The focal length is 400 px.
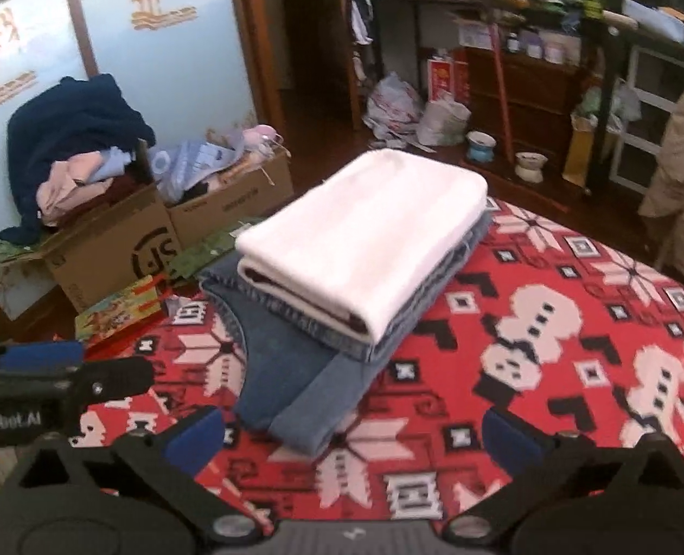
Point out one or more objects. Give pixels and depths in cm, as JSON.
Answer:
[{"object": "folded white garment", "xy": [364, 247], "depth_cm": 32.3}, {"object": "red patterned cloth", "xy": [587, 345], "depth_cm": 30.6}]

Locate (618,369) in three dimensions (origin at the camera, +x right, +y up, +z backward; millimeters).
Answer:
(239, -75, -282)

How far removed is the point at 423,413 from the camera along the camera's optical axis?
0.280 meters

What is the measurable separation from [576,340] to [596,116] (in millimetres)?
1348

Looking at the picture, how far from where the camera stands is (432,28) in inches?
73.64

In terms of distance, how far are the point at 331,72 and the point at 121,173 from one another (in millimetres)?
1495

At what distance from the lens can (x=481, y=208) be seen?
0.386 metres

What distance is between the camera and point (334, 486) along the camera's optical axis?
9.61 inches

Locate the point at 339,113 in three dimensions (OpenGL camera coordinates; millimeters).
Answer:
(-20, 979, -2254)

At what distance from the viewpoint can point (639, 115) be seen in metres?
1.208

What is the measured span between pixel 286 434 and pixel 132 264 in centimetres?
110.9

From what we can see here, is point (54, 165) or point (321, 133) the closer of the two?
point (54, 165)

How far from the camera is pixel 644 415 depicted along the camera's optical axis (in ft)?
0.803

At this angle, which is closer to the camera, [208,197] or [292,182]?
[208,197]

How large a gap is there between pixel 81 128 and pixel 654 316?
1320 millimetres

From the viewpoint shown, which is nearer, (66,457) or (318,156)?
(66,457)

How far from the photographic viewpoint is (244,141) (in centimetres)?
132.4

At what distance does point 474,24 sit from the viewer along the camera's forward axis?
4.598 ft
